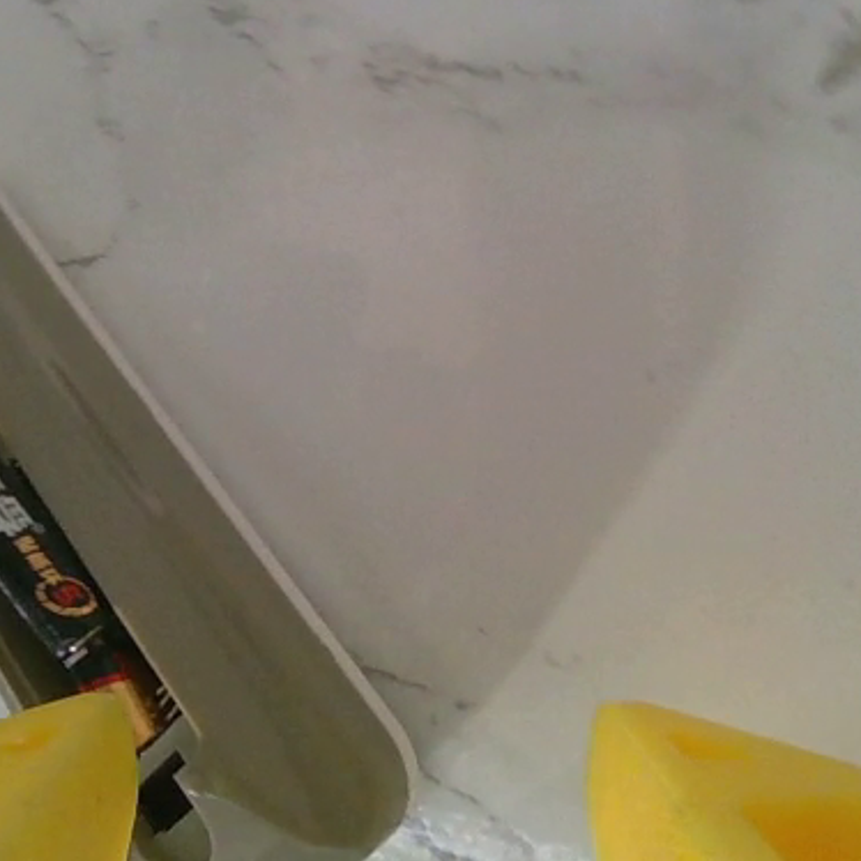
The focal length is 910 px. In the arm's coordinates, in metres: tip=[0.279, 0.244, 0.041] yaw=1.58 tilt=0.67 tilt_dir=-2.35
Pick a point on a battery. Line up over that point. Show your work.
Battery: pixel (17, 537)
Going straight down, the gripper lands at: (472, 676)
Error right in the image ≈ -0.052 m
Error up in the image ≈ 0.018 m
Image right, in the arm's axes = (cos(yaw), sin(yaw)) = (cos(1.58), sin(1.58)) = (-0.009, 1.000)
Image up, in the arm's axes = (-sin(yaw), cos(yaw)) = (-1.000, -0.009)
Move = error right * image right + error up * image up = -0.052 * (-0.009, 1.000) + 0.018 * (-1.000, -0.009) = (-0.018, -0.052) m
Target = tip + move = (0.279, 0.244) + (-0.018, -0.052) = (0.261, 0.192) m
Length of the move = sqrt((-0.018)^2 + (-0.052)^2) = 0.055 m
Already lined up (within 0.02 m)? 0.055 >= 0.02, so no
